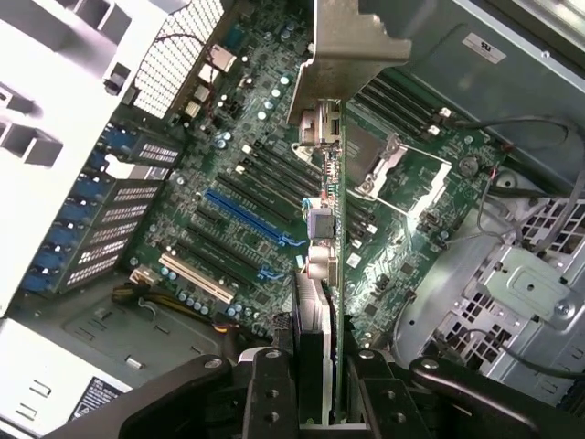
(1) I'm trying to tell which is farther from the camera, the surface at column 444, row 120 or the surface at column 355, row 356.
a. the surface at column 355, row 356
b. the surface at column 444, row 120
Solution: b.
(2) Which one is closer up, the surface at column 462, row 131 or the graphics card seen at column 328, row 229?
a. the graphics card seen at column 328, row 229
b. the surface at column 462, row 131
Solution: a.
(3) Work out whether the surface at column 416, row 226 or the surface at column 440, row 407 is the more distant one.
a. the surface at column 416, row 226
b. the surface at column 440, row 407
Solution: a.
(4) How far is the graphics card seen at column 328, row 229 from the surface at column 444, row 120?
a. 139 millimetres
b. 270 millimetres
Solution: b.
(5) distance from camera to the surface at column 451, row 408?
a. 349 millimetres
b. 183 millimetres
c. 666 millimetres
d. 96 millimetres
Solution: d.
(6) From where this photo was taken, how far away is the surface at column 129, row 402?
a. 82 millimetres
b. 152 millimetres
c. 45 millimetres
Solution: a.
